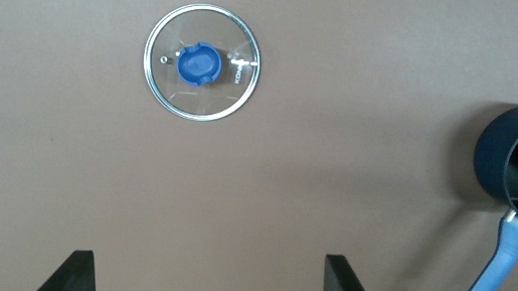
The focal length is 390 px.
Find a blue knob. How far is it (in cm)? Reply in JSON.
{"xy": [198, 64], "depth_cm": 53.8}
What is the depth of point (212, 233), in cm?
63.5
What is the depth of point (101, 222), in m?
0.637
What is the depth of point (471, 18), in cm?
56.7
